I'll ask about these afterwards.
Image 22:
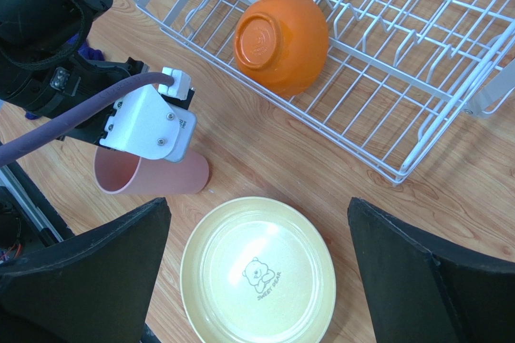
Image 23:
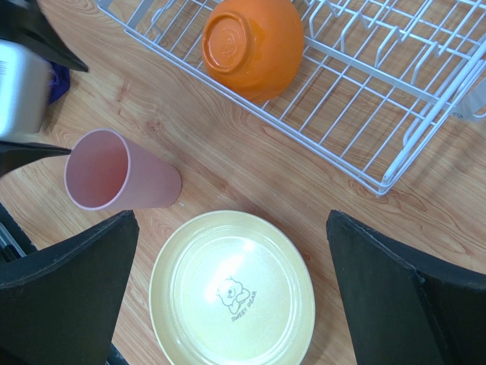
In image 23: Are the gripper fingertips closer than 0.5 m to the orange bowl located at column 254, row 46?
Yes

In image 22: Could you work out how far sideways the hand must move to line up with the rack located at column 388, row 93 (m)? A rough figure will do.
Right 0.16 m

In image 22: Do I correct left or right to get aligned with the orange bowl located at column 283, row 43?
Right

